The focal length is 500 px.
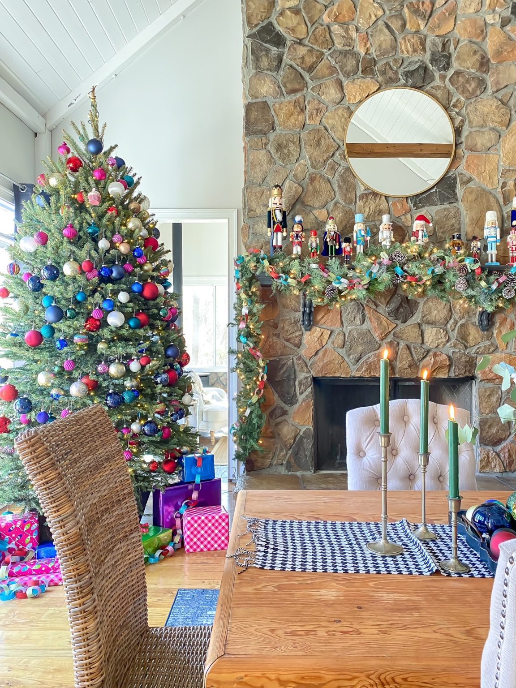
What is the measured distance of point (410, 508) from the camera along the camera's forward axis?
133cm

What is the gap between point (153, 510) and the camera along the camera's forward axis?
2.88 m

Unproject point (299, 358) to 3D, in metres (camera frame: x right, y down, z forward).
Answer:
(0.31, 0.11, 3.73)

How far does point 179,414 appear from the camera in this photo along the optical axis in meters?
2.83

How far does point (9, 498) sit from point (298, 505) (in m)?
1.83

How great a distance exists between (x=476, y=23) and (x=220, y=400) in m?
4.28

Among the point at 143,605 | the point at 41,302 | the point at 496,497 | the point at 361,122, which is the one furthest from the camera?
the point at 361,122

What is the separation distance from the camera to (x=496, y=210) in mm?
3607

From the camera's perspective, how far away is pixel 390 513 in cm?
129

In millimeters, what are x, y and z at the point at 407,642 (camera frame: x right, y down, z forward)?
(225, 450, 748)

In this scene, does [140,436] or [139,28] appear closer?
[140,436]

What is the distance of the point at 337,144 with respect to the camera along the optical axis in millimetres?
3672

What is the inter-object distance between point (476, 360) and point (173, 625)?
2.73 meters

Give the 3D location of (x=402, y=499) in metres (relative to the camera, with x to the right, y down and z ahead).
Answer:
(0.40, 0.44, 1.40)

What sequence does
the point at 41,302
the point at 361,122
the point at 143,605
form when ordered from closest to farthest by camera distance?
the point at 143,605, the point at 41,302, the point at 361,122

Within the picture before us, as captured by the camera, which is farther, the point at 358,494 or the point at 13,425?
the point at 13,425

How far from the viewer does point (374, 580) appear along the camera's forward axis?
95 cm

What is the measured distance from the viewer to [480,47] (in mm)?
3617

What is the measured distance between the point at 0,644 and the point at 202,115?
11.7 feet

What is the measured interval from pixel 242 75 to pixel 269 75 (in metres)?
0.21

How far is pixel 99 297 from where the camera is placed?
2506 millimetres

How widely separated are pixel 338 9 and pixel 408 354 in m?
2.60

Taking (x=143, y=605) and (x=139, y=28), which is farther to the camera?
(x=139, y=28)
